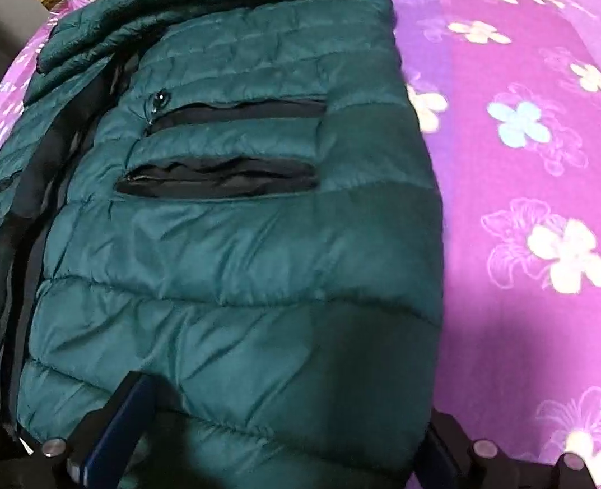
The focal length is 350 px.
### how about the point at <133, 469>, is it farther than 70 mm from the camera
yes

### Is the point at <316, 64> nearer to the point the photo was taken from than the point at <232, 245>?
no

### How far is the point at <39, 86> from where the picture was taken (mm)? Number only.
306

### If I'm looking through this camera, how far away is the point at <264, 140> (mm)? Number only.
150

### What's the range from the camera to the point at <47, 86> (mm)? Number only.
304

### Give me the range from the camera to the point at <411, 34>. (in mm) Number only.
208

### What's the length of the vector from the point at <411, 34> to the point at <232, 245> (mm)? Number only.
208

